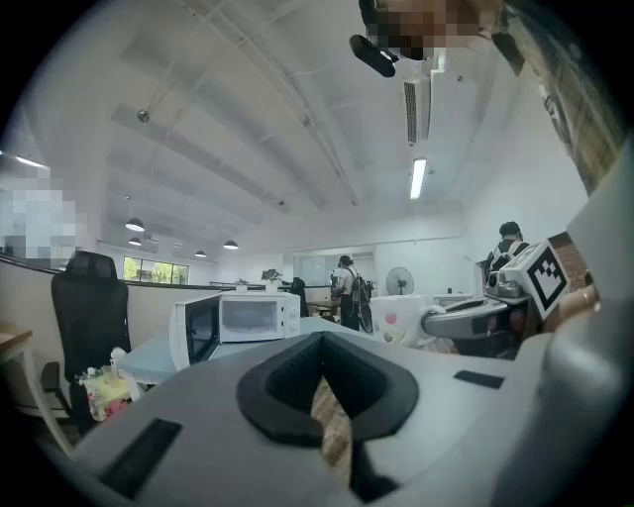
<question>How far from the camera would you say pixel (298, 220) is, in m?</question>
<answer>4.88 m.</answer>
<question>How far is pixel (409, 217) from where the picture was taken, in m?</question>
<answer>3.58 m.</answer>
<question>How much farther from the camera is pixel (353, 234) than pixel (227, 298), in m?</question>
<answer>3.48 m.</answer>
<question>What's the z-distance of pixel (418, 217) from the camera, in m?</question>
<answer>3.48 m.</answer>
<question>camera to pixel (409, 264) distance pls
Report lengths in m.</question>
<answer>3.41 m.</answer>
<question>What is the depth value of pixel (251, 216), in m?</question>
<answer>4.97 m.</answer>
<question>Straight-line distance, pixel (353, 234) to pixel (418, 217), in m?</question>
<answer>1.85 m.</answer>
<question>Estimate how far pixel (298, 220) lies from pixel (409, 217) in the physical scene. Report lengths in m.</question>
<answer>3.37 m.</answer>
